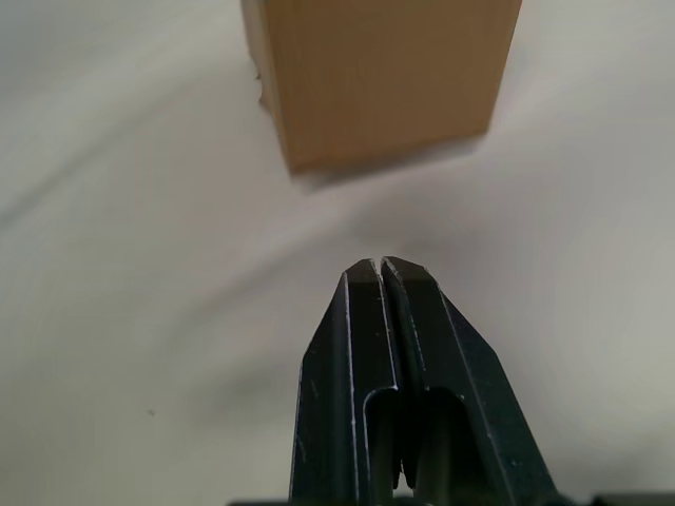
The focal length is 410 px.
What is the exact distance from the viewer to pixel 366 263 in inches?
3.42

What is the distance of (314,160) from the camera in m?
0.126

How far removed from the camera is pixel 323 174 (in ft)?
0.438

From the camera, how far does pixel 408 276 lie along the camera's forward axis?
0.259 ft

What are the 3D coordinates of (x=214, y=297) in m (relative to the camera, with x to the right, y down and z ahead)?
(-0.036, 0.013, 0.116)

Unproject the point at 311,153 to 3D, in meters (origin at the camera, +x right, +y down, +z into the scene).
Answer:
(-0.009, -0.029, 0.123)

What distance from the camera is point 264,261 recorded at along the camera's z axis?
4.78 inches

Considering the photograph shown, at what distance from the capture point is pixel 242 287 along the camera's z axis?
117 millimetres

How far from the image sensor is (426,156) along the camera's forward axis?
0.444 ft

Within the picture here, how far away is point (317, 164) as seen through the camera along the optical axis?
12.8cm

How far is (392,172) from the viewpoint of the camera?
134mm
